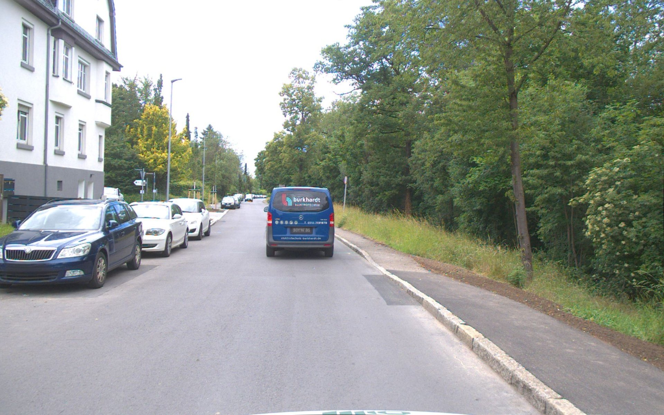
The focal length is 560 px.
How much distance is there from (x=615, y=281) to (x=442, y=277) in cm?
1130

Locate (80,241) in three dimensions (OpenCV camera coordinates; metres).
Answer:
(-4.25, 0.59, 9.24)

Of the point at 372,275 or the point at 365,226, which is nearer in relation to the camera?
the point at 372,275

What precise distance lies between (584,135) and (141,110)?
141 feet

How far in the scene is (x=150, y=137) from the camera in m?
54.0

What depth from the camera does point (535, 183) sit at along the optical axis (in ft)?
68.4

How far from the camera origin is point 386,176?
4771cm

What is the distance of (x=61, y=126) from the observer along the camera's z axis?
2874cm

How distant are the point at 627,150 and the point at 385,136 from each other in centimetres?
3195

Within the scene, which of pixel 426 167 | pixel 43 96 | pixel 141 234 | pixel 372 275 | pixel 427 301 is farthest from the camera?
pixel 426 167

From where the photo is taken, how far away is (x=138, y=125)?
171 ft

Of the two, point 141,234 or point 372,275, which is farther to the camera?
point 141,234

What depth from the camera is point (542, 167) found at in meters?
21.9

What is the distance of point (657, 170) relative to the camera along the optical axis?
17.2 m

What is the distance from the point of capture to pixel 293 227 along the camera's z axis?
14290 millimetres

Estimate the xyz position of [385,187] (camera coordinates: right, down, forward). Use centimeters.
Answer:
(405, -133, 4750)

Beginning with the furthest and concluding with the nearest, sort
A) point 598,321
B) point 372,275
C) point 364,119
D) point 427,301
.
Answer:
point 364,119 > point 372,275 > point 427,301 > point 598,321

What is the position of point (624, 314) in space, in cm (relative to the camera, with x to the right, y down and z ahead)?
(426, 156, 830)

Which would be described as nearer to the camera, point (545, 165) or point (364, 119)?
point (545, 165)

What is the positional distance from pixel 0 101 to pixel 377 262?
13.3 meters

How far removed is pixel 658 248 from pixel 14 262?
16.9 m

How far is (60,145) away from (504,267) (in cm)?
2318

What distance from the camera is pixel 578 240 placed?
22.4 m
